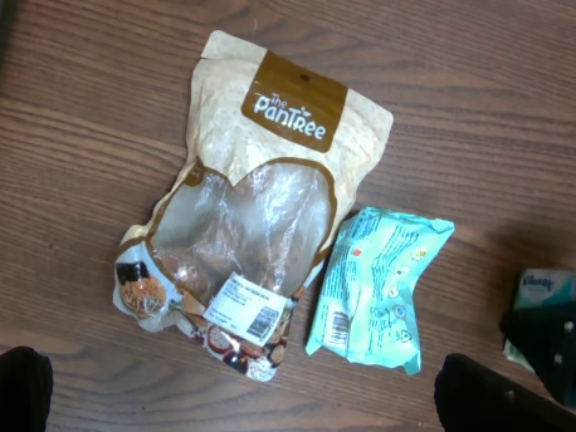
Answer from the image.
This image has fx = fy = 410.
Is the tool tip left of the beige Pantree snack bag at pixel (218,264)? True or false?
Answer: false
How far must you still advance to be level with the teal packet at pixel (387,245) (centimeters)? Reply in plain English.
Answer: The teal packet at pixel (387,245) lies ahead of the gripper tips, along the gripper axis, by 18.1 cm.
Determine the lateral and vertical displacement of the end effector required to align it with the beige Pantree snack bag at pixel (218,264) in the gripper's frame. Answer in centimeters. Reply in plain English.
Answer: In the gripper's own frame, pointing the fingers straight at the beige Pantree snack bag at pixel (218,264) calls for a shift of 1.4 cm left and 7.2 cm down.
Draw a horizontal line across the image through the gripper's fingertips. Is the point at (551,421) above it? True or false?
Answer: False.
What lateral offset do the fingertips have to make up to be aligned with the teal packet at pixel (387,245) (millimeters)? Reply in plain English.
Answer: The side offset from the fingertips to the teal packet at pixel (387,245) works out to 104 mm right.
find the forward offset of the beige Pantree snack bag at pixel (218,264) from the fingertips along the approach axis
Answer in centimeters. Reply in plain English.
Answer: Only counting the approach direction, the beige Pantree snack bag at pixel (218,264) is forward of the fingertip plane by 16.6 cm.
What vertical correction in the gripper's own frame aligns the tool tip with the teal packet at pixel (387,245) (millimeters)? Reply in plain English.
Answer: The TCP, moving up or down in the end effector's frame to center on the teal packet at pixel (387,245), needs to go 66 mm down.
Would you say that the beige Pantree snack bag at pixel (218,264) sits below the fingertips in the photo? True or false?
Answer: False.
